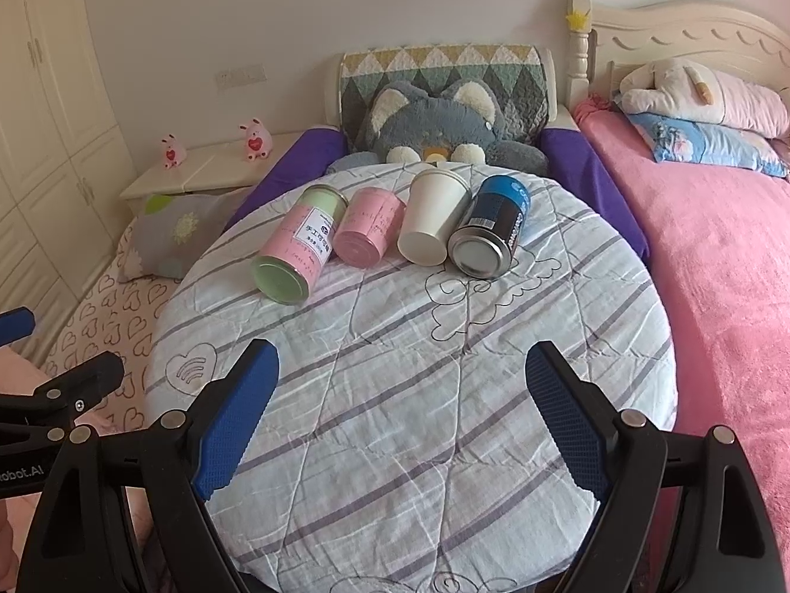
Trimming the picture from its left side, which would disappear sooner: the small pink can @ <369, 226> or the blue can @ <492, 226>?
The small pink can
If the image were flipped vertically, which would be further left, the blue can @ <492, 226> or the small pink can @ <369, 226>?
The small pink can
